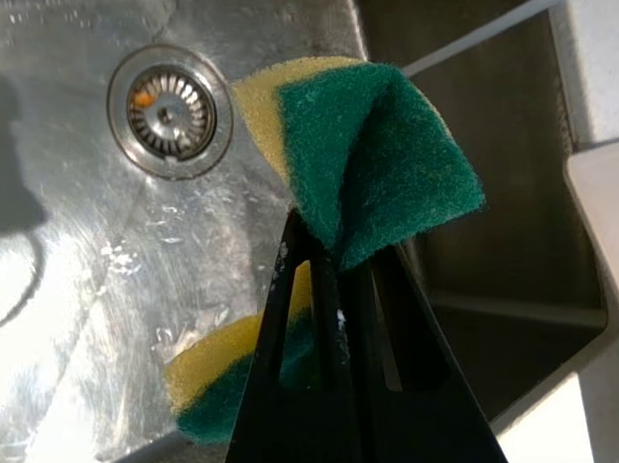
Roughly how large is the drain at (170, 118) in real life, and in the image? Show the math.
True size ≈ 11.7 cm
Edge pixels: (170, 47), (170, 178)
Size in pixels = 178 - 47 = 131 px
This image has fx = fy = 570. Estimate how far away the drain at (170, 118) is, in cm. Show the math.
Depth = focal length · true size / size in pixels = 570 · 11.7 / 131 = 50.9 cm
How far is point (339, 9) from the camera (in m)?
0.607
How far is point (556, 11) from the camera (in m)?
0.455
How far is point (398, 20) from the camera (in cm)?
57.8
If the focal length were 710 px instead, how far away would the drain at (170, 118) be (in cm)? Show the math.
Depth = focal length · true size / size in pixels = 710 · 11.7 / 131 = 63.4 cm
